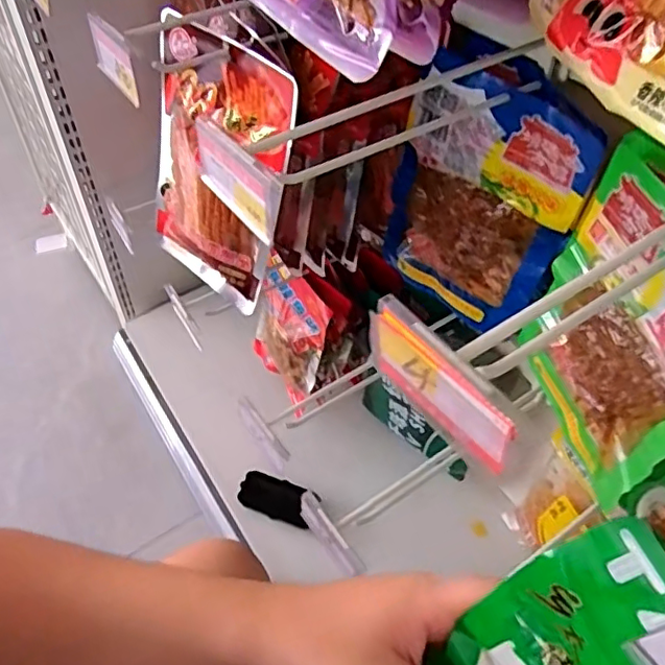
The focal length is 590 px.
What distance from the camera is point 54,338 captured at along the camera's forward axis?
1236mm

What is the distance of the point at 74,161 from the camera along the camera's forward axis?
0.80m

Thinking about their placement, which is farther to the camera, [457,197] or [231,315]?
[231,315]

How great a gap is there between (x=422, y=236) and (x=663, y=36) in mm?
327

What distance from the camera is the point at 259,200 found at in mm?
302

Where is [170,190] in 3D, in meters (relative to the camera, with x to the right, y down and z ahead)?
(-0.179, -0.156, 0.620)

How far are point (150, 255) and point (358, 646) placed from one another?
31.79 inches

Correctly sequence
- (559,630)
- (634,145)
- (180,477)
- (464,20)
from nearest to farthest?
1. (559,630)
2. (634,145)
3. (464,20)
4. (180,477)

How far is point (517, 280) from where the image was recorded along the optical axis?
53.5 cm

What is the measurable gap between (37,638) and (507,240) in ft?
1.46

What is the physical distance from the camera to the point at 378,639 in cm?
29.3

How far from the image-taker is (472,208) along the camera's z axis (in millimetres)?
519

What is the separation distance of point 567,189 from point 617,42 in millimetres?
181

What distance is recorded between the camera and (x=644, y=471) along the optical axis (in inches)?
16.57

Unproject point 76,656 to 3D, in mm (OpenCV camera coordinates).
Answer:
(-147, 183, 335)

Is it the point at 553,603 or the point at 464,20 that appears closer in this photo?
the point at 553,603

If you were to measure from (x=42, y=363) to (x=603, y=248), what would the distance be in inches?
43.42

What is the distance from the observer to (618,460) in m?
0.47

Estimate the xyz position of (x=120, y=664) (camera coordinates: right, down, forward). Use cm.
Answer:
(-12.0, 18.4, 33.3)

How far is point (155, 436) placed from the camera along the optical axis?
40.01 inches

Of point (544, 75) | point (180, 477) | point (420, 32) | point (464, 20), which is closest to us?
point (420, 32)

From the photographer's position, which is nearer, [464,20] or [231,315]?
[464,20]

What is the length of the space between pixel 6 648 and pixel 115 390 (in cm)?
81.0
